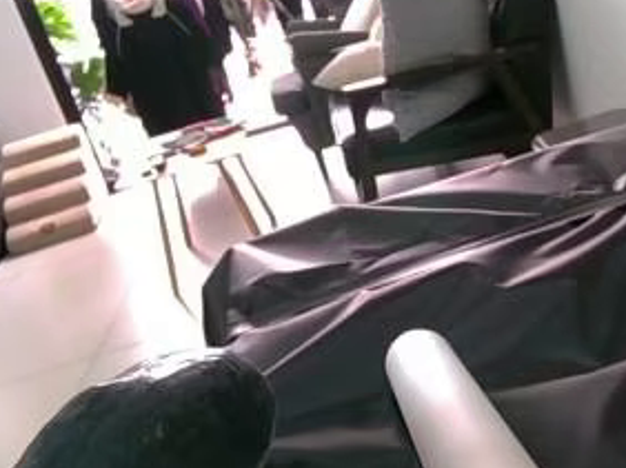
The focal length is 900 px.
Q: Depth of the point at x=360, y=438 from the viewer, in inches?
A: 12.5 in from the camera.
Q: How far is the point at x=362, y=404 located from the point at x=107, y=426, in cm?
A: approx 26.6 cm
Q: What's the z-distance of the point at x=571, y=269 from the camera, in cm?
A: About 40.2 cm from the camera.
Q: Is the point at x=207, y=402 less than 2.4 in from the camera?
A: no
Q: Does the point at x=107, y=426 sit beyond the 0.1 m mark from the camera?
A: no
